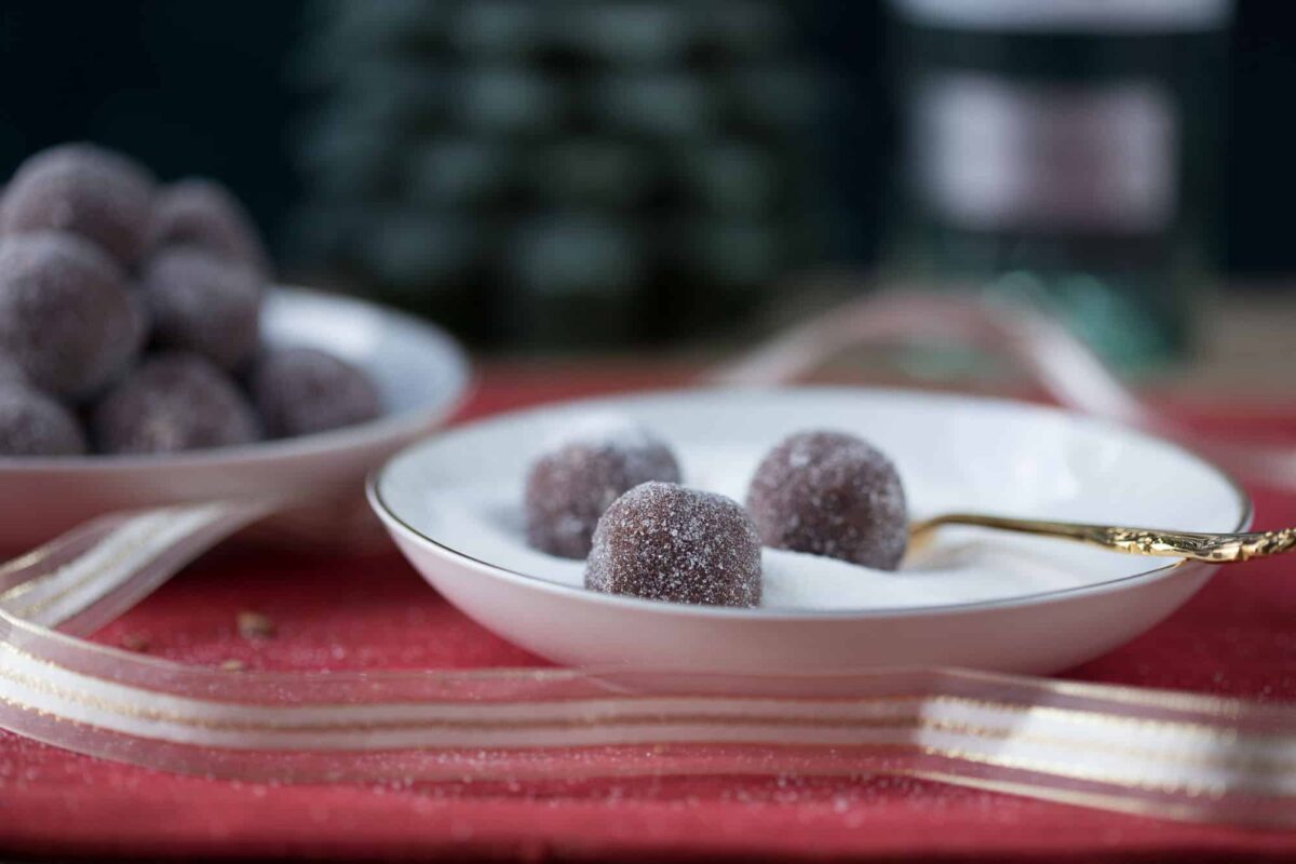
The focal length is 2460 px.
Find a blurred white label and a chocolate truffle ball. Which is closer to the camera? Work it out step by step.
Blurred white label: pixel (1048, 154), depth ≈ 65.3 cm
Chocolate truffle ball: pixel (676, 548), depth ≈ 37.8 cm
Comparison: 37.8 < 65.3
Closer to the camera: chocolate truffle ball
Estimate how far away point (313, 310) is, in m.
0.57
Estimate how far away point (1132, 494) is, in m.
0.45
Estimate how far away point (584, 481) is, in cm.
42.4
